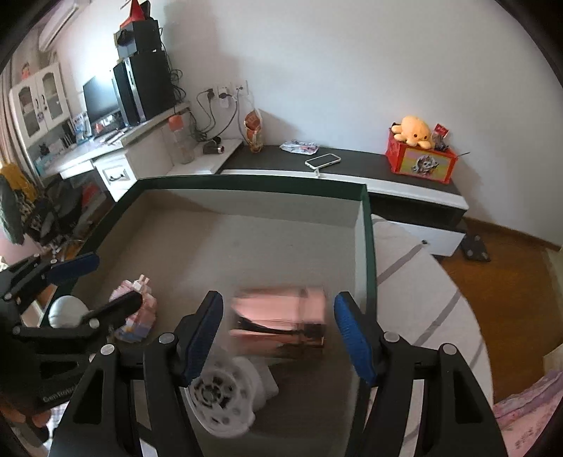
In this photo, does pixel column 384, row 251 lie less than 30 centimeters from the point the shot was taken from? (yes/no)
yes
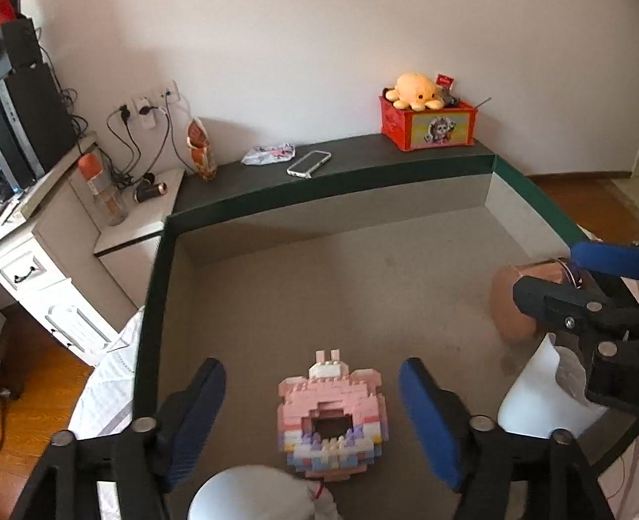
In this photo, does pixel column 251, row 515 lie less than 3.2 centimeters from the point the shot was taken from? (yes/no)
no
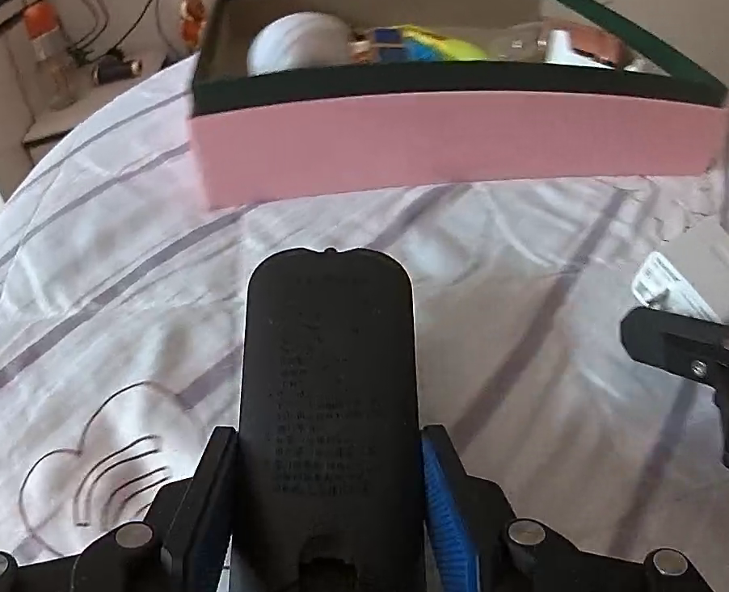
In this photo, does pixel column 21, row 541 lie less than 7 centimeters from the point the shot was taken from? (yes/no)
no
